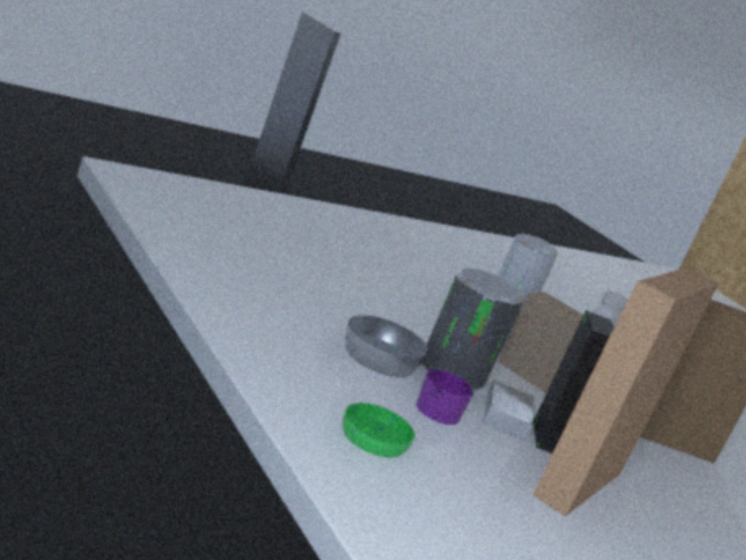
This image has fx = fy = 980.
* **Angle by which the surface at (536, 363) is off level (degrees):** 90 degrees
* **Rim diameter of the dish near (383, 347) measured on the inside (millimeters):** 85 millimetres
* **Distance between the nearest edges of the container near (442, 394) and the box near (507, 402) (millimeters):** 24 millimetres
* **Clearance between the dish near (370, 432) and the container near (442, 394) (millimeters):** 58 millimetres
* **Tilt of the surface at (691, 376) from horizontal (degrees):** 90 degrees
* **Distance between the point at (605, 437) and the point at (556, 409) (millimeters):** 120 millimetres
